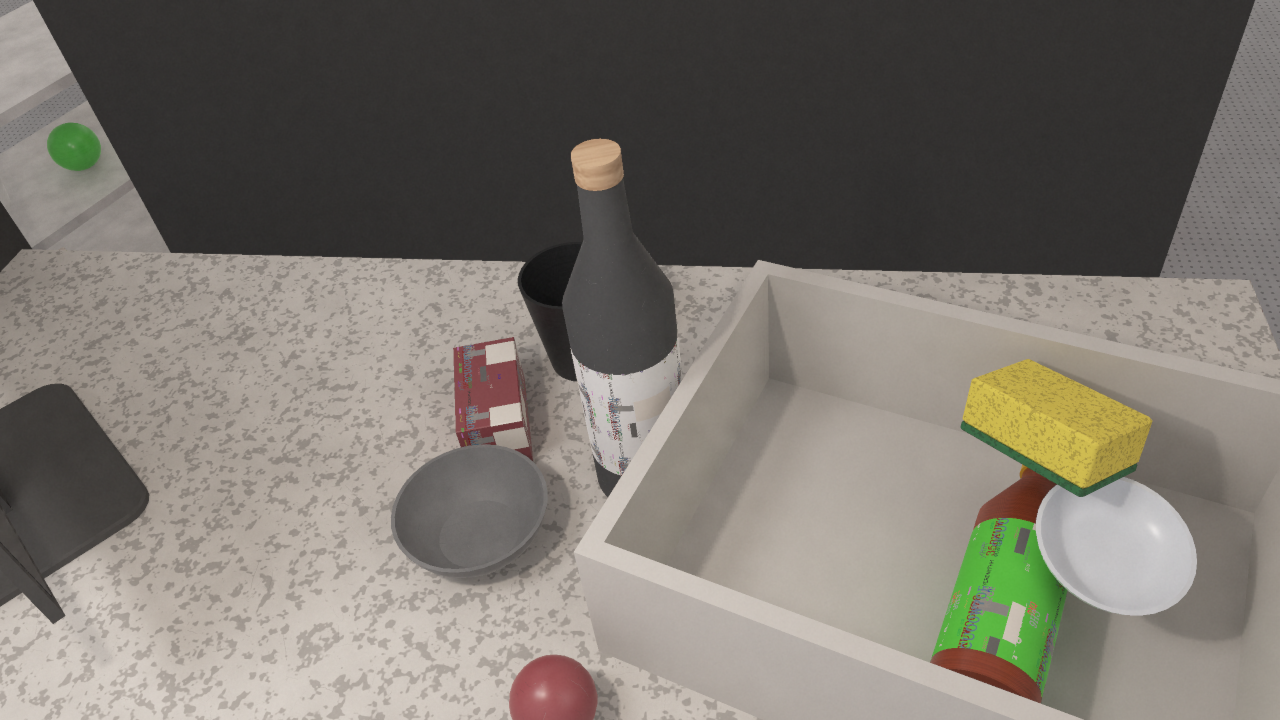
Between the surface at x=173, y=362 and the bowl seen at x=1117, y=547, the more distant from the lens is the surface at x=173, y=362.
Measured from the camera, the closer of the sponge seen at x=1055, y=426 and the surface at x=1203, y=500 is the sponge seen at x=1055, y=426.
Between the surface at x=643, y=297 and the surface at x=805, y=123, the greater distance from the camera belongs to the surface at x=805, y=123.
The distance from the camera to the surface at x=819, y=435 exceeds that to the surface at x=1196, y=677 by 17.3 cm.
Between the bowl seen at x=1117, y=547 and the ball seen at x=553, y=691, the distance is 37.2 cm.
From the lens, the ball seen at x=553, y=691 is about 61.5 cm away.
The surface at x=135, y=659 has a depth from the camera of 72.5 cm.
